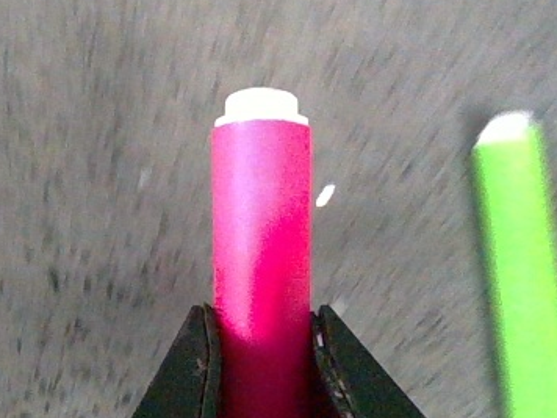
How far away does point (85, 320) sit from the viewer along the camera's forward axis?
0.519ft

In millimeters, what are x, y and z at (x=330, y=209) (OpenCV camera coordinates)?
(15, 0, 189)

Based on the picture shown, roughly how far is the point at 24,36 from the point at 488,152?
147mm

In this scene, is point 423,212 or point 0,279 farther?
point 423,212

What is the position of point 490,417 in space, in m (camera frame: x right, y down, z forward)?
(0.058, 0.057, 0.183)

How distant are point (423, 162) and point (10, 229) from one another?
126 millimetres

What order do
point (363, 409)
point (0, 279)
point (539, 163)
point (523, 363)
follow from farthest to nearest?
point (539, 163) → point (523, 363) → point (0, 279) → point (363, 409)

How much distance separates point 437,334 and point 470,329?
0.011 meters

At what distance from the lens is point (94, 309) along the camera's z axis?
0.160 m

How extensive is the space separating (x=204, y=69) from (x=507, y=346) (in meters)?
0.118

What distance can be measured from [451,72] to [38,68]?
135 mm

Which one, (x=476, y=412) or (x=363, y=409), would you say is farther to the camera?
(x=476, y=412)

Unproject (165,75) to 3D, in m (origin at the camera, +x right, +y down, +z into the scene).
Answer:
(-0.035, -0.041, 0.187)

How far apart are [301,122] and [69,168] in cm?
9.6

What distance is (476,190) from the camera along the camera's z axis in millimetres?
205

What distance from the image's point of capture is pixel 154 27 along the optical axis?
0.191m

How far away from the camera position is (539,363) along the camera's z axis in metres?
0.180

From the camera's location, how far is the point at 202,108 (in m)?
0.187

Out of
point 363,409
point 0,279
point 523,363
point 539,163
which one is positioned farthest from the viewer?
point 539,163

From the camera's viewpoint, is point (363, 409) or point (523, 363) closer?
point (363, 409)

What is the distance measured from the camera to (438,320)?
0.188 meters

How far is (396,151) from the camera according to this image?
20.2 centimetres

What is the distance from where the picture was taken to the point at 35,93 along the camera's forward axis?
17.3 centimetres
